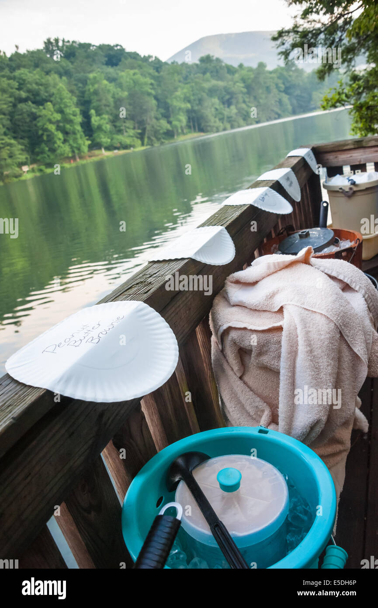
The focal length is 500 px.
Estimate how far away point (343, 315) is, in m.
0.99
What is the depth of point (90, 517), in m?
0.73
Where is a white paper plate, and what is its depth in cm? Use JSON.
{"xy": [100, 354], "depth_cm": 71.7}
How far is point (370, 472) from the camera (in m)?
1.15
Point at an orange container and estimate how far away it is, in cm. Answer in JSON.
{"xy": [341, 254], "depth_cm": 141.7}
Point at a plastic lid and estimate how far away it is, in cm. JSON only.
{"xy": [234, 501], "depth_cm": 71.9}
